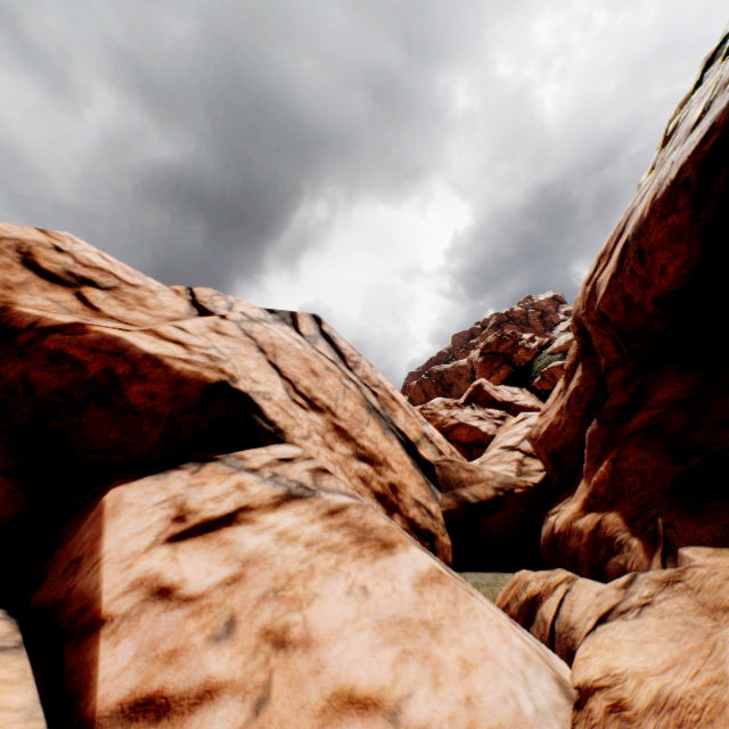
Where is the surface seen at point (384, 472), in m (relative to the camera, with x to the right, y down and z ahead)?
(0.66, 3.56, 12.05)

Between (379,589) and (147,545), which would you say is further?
(147,545)

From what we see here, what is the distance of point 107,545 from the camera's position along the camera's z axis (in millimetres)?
5098

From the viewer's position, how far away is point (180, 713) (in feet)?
10.7

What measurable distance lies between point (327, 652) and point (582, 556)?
5.97 metres

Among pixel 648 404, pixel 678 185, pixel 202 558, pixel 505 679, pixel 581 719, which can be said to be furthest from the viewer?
pixel 648 404

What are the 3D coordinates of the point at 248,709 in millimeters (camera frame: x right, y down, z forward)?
(-1038, 3094, 3273)

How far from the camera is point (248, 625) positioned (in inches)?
158

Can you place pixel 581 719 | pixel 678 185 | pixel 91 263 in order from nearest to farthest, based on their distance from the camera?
pixel 581 719 → pixel 678 185 → pixel 91 263

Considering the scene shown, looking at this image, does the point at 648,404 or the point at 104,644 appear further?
the point at 648,404

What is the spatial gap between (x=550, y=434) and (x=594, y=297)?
5.32m

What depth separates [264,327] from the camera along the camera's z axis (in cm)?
1311

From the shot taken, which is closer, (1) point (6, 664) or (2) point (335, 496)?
(1) point (6, 664)

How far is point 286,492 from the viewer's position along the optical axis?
6426mm

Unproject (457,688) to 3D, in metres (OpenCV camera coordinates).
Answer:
(0.88, 3.08, 3.46)

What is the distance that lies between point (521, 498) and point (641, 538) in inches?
279

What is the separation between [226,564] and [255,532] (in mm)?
657

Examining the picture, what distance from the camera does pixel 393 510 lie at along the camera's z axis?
11.1 m

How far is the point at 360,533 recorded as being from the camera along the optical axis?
18.0ft

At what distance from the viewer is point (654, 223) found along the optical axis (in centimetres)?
605

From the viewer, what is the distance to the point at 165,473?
682 cm

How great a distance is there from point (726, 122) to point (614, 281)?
9.97 feet

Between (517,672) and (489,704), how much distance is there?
0.46 m
